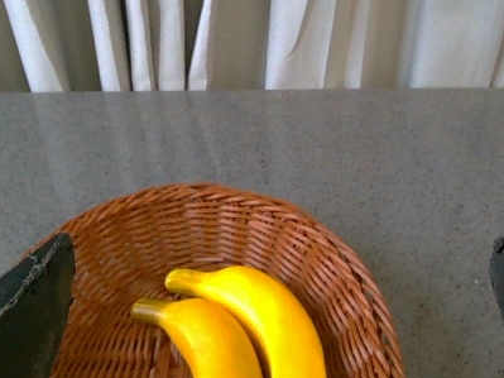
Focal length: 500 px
**By how much should the gripper move forward to bring its tips level with the basket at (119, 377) in centimeters? Answer in a sentence.**
The forward offset of the basket from the gripper's fingertips along the gripper's pointing direction is 12.3 centimetres.

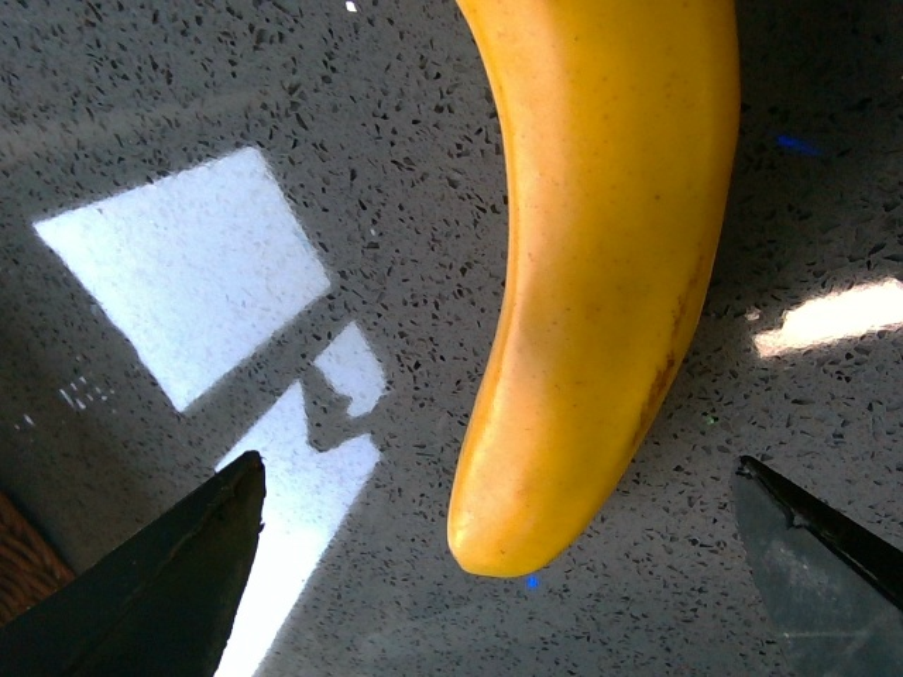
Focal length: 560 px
**By how much should the gripper move forward to bring its tips level with the basket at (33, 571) in centimeters? Answer in a sentence.**
The forward offset of the basket from the gripper's fingertips along the gripper's pointing direction is 9.6 centimetres.

